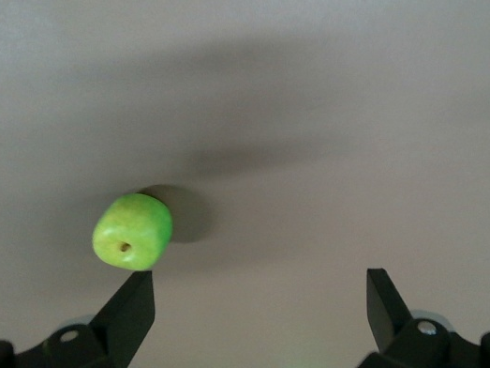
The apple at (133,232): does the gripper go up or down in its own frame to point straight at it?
Down
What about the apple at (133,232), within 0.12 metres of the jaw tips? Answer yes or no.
No
